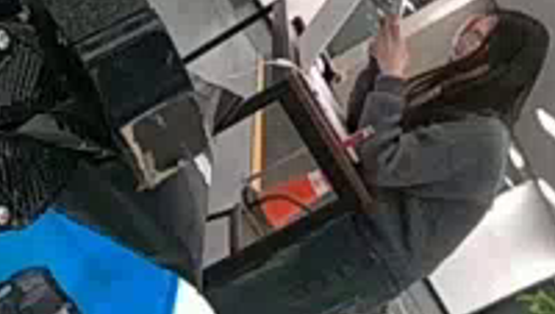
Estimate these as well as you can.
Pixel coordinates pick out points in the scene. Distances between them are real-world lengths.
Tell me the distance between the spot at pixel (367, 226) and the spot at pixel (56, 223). In the real scene, the spot at pixel (367, 226) and the spot at pixel (56, 223) are separated by 3.2 ft, point to point.
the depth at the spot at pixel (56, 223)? The scene depth at the spot at pixel (56, 223) is 1.9 ft.
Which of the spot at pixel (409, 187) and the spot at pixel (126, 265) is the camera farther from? Of the spot at pixel (409, 187) and the spot at pixel (126, 265), the more distant from the viewpoint is the spot at pixel (409, 187).
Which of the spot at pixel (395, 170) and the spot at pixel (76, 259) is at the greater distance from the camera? Between the spot at pixel (395, 170) and the spot at pixel (76, 259), the one lying at greater depth is the spot at pixel (395, 170).
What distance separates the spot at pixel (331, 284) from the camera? The estimated depth of the spot at pixel (331, 284) from the camera is 4.8 ft.
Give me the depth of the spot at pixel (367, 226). Looking through the camera, the spot at pixel (367, 226) is about 4.8 ft away.
